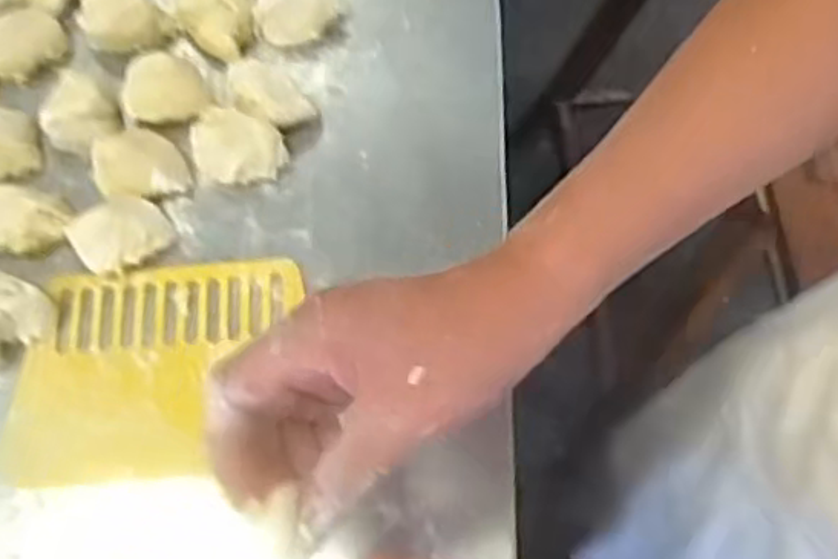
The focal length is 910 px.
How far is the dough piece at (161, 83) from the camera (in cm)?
55.1
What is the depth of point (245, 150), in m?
0.523
